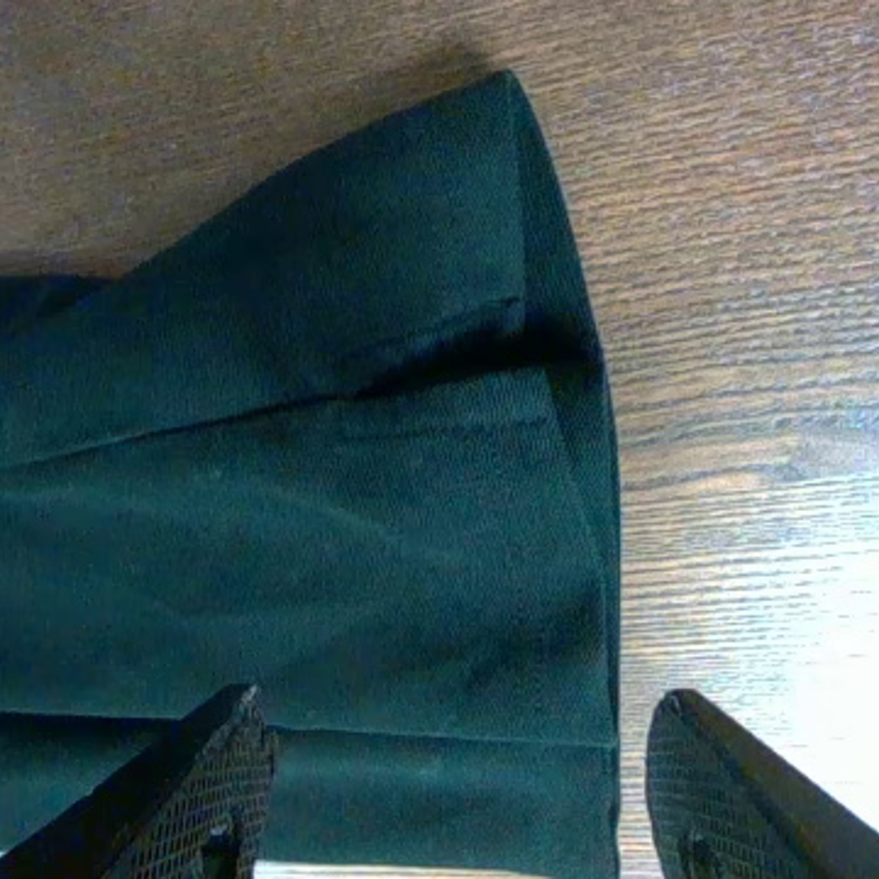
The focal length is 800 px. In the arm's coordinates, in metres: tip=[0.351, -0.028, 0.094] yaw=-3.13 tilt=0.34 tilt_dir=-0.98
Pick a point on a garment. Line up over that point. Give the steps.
Garment: at (76, 499)
Where the gripper would land: (535, 530)
Error right in the image ≈ -0.120 m
Error up in the image ≈ 0.001 m
Image right, in the arm's axes = (cos(yaw), sin(yaw)) = (cos(-3.13), sin(-3.13)) = (-1.000, -0.012)
Image up, in the arm's axes = (-sin(yaw), cos(yaw)) = (0.012, -1.000)
Move = error right · image right + error up · image up = -0.120 · (-1.000, -0.012) + 0.001 · (0.012, -1.000) = (0.120, 0.000) m
Target = tip + move = (0.351, -0.028) + (0.120, 0.000) = (0.471, -0.028) m
Length of the move = √(0.120² + 0.000²) = 0.120 m
Lined up before the move (within 0.02 m)? 0.120 ≥ 0.02, so no
